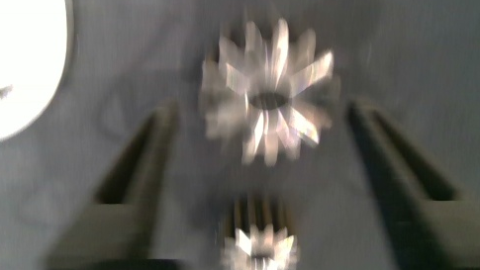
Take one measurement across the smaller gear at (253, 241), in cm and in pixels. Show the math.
Real size: about 3.8 cm
Edges: (224, 241), (296, 241)
Size in pixels = 296 - 224 = 72 px
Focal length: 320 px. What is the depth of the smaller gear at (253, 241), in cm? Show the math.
Distance from the camera = focal length * real size / size in pixels = 320 * 3.8 / 72 = 16.9 cm
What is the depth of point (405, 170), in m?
0.085
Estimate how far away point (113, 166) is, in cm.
8.5
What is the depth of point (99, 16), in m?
0.128
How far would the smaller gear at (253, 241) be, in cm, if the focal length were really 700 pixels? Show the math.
Distance from the camera = focal length * real size / size in pixels = 700 * 3.8 / 72 = 36.9 cm
